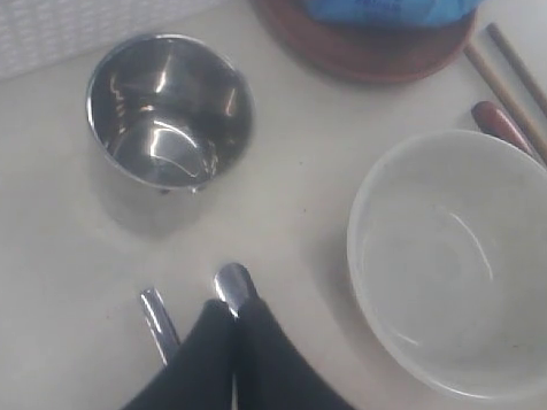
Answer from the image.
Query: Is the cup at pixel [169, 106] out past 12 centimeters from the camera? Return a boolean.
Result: true
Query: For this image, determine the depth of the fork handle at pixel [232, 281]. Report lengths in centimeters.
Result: It's about 29.1 centimeters away.
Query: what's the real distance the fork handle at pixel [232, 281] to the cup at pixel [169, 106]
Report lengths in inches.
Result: I get 3.8 inches.
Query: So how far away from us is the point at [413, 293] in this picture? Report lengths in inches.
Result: It's roughly 12.3 inches from the lens.
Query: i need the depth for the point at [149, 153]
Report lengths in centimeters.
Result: I'd say 29.6 centimeters.
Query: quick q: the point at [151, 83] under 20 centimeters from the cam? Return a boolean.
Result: false
